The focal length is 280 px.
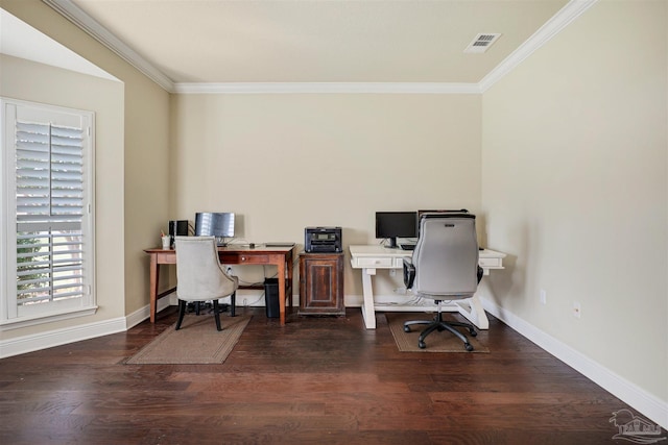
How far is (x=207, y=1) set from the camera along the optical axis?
6.84ft

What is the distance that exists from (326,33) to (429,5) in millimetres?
852

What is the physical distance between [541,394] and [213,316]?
306cm

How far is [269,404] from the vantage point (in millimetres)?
1722

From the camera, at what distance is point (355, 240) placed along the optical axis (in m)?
3.53

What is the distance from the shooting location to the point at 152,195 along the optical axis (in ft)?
10.5

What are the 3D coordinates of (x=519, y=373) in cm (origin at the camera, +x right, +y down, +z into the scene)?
(136, 111, 205)

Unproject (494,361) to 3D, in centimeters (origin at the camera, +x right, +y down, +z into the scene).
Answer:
(127, 110, 223)

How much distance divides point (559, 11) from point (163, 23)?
3.15 meters

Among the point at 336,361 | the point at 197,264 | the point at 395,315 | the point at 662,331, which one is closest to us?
the point at 662,331

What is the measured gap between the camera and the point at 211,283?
2.68 metres

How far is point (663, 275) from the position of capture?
5.10 ft

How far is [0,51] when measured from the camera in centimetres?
220

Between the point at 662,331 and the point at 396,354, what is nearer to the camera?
the point at 662,331

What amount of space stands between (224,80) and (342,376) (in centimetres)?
339

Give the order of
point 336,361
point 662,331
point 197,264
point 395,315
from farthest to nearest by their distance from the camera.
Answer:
point 395,315
point 197,264
point 336,361
point 662,331

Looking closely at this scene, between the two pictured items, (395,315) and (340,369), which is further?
(395,315)

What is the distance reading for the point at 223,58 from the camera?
9.36 feet

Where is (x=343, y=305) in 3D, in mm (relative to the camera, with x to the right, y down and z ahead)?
(113, 950, 3188)

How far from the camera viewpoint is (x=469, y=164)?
11.4 ft

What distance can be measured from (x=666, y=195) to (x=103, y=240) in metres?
4.20

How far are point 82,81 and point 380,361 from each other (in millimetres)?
3613

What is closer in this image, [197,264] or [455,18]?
[455,18]
